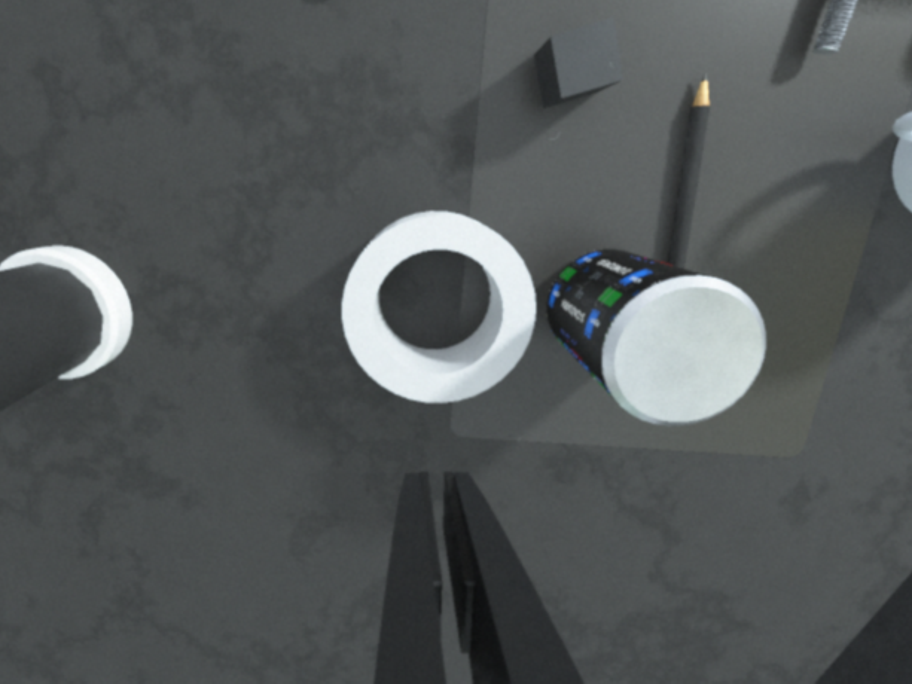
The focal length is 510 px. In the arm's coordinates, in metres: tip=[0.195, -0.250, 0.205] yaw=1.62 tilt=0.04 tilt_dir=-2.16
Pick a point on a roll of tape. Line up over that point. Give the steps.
Roll of tape: pixel (458, 360)
Spot straight below the gripper: (418, 292)
Offset right in the image ≈ 0.026 m
Offset up in the image ≈ -0.037 m
Image right, in the arm's axes = (cos(yaw), sin(yaw)) = (cos(1.62), sin(1.62)) = (-0.049, 0.999)
Image up, in the arm's axes = (-sin(yaw), cos(yaw)) = (-0.999, -0.049)
Move = offset right × image right + offset up × image up = 0.026 × (-0.049, 0.999) + (-0.037) × (-0.999, -0.049) = (0.036, 0.028) m
Goal = tip + move = (0.195, -0.250) + (0.036, 0.028) = (0.231, -0.222) m
Length of the move = √(0.036² + 0.028²) = 0.046 m
Already lined up (within 0.02 m)? 0.046 ≥ 0.02, so no
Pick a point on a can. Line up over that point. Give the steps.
Can: pixel (658, 335)
Spot straight below the gripper: (418, 292)
Offset right in the image ≈ 0.107 m
Offset up in the image ≈ 0.004 m
Image right, in the arm's axes = (cos(yaw), sin(yaw)) = (cos(1.62), sin(1.62)) = (-0.049, 0.999)
Image up, in the arm's axes = (-sin(yaw), cos(yaw)) = (-0.999, -0.049)
Move = offset right × image right + offset up × image up = 0.107 × (-0.049, 0.999) + 0.004 × (-0.999, -0.049) = (-0.009, 0.107) m
Goal = tip + move = (0.195, -0.250) + (-0.009, 0.107) = (0.186, -0.143) m
Length of the move = √((-0.009)² + 0.107²) = 0.107 m
Already lined up (within 0.02 m)? 0.107 ≥ 0.02, so no
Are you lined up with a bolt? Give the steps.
Bolt: pixel (839, 11)
Spot straight below the gripper: (418, 292)
Offset right in the image ≈ 0.227 m
Offset up in the image ≈ 0.161 m
Image right, in the arm's axes = (cos(yaw), sin(yaw)) = (cos(1.62), sin(1.62)) = (-0.049, 0.999)
Image up, in the arm's axes = (-sin(yaw), cos(yaw)) = (-0.999, -0.049)
Move = offset right × image right + offset up × image up = 0.227 × (-0.049, 0.999) + 0.161 × (-0.999, -0.049) = (-0.172, 0.219) m
Goal = tip + move = (0.195, -0.250) + (-0.172, 0.219) = (0.023, -0.031) m
Length of the move = √((-0.172)² + 0.219²) = 0.278 m
Lined up (within 0.02 m)? 0.278 ≥ 0.02, so no
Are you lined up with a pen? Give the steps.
Pen: pixel (689, 176)
Spot straight below the gripper: (418, 292)
Offset right in the image ≈ 0.163 m
Offset up in the image ≈ 0.075 m
Image right, in the arm's axes = (cos(yaw), sin(yaw)) = (cos(1.62), sin(1.62)) = (-0.049, 0.999)
Image up, in the arm's axes = (-sin(yaw), cos(yaw)) = (-0.999, -0.049)
Move = offset right × image right + offset up × image up = 0.163 × (-0.049, 0.999) + 0.075 × (-0.999, -0.049) = (-0.083, 0.159) m
Goal = tip + move = (0.195, -0.250) + (-0.083, 0.159) = (0.112, -0.091) m
Length of the move = √((-0.083)² + 0.159²) = 0.179 m
Lined up (within 0.02 m)? 0.179 ≥ 0.02, so no
